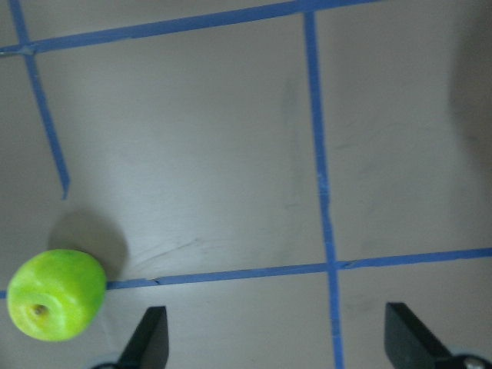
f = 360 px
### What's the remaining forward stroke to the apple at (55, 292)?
roughly 0.141 meters

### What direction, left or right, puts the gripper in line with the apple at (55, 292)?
left

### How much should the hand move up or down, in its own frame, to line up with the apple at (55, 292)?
0.051 meters down

